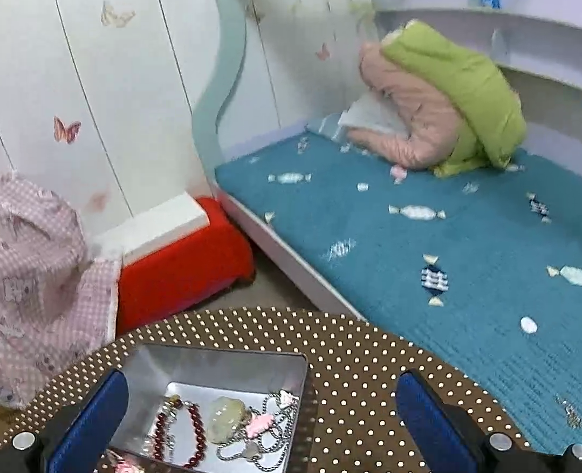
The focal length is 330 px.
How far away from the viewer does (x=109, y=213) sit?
1318mm

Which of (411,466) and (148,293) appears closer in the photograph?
(411,466)

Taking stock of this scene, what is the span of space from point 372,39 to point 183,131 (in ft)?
3.775

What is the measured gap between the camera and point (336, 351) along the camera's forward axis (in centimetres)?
28.8

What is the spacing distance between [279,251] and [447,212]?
1.744 feet

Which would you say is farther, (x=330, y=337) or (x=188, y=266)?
(x=188, y=266)

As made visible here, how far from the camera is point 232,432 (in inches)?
8.97

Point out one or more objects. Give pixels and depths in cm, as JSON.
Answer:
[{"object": "tin", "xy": [207, 408], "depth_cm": 25.4}]

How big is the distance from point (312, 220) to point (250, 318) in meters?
0.683

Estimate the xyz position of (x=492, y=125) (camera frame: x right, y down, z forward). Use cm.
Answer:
(70.3, -40.6, 96.5)

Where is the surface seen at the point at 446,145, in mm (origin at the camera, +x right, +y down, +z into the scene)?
(538, -326, 1038)

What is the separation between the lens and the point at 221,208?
147.7 centimetres

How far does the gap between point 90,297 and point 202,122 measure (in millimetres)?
859

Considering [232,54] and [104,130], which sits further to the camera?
[232,54]

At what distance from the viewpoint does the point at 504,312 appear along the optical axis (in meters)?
0.596

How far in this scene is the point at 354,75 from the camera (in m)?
1.634

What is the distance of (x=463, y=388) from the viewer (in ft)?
0.753

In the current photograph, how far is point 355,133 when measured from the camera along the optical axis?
1.341 m
